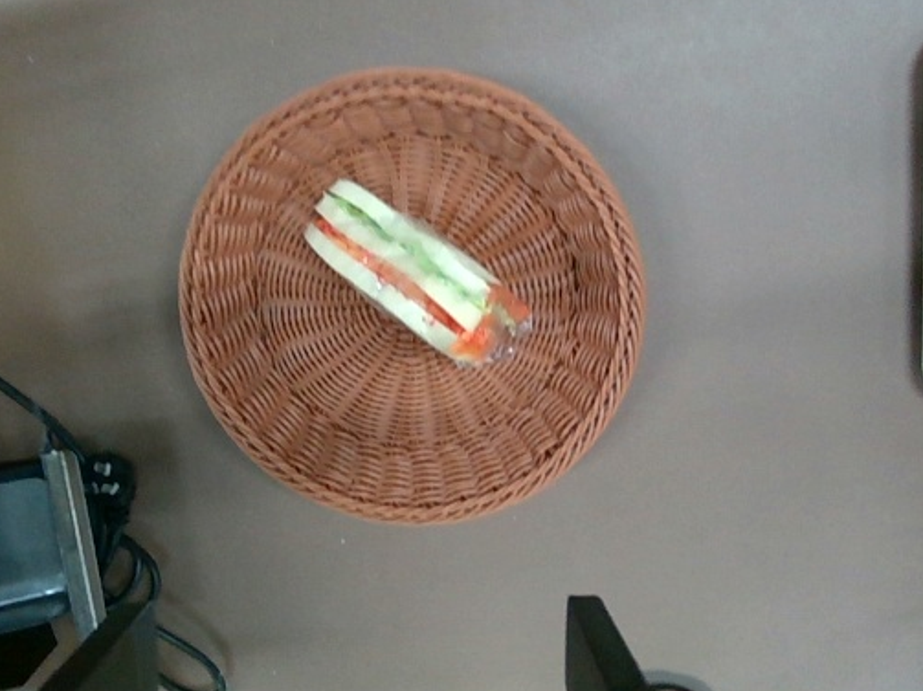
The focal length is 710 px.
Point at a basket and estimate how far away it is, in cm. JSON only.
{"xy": [283, 422], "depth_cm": 49.3}
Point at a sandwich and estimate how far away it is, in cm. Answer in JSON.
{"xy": [411, 274], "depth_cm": 40.4}
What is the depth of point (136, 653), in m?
0.135
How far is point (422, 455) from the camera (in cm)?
51.3
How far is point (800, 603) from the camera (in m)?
0.562
